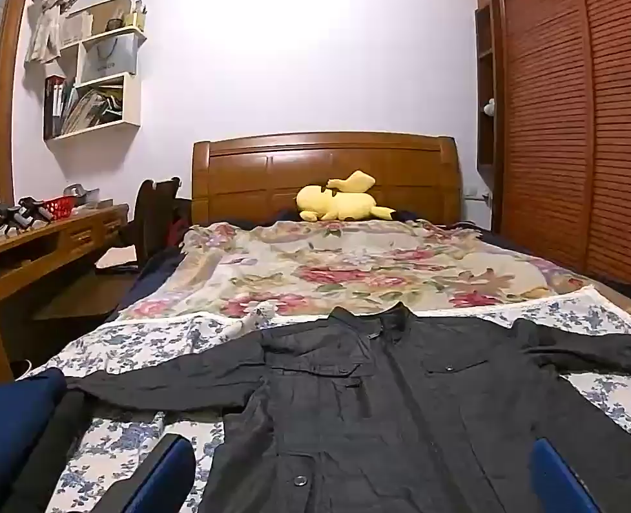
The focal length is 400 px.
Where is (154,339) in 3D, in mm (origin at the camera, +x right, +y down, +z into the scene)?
(-341, 160, 775)

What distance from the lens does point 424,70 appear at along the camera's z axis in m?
2.072

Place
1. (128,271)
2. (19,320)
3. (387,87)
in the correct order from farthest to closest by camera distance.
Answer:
(387,87)
(128,271)
(19,320)

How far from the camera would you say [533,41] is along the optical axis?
4.537 feet

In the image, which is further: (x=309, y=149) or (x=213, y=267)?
(x=309, y=149)

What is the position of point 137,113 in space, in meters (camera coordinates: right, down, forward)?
(-0.986, -0.825, 1.967)

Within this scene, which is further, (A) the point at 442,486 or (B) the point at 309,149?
(B) the point at 309,149

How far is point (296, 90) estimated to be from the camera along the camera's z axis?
6.768 feet

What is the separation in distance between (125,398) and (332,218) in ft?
4.814

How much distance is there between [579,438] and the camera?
36.4 cm

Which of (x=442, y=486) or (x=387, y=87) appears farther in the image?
(x=387, y=87)

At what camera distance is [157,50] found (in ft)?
6.365

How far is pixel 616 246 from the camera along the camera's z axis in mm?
990

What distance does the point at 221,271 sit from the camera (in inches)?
50.96

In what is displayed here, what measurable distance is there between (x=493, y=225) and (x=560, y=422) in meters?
1.575

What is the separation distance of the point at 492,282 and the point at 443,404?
27.13 inches

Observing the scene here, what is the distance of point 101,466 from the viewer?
38.7 cm

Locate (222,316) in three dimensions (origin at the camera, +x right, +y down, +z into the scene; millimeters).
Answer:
(-217, 133, 904)

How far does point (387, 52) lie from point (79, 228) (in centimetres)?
181.5

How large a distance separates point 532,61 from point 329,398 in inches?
65.70

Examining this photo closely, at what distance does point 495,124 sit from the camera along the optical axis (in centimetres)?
174.7

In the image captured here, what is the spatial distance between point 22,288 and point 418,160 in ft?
6.495

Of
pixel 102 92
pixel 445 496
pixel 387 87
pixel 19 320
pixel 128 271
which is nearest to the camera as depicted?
pixel 445 496
